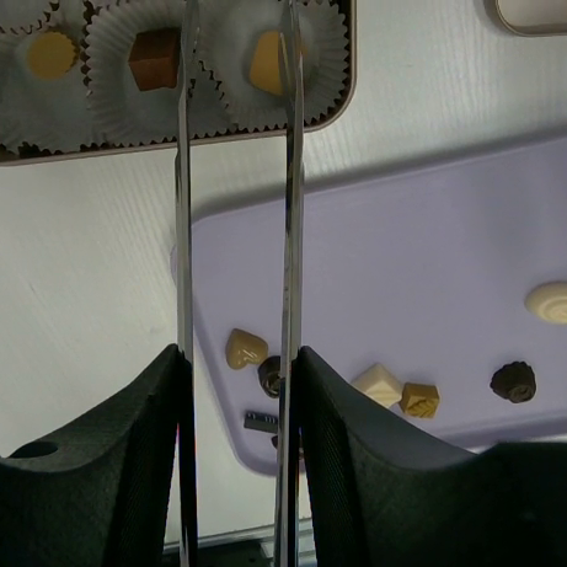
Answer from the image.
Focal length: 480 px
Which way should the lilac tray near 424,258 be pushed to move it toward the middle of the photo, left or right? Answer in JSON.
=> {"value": "left"}
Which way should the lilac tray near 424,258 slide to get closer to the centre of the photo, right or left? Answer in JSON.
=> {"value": "left"}
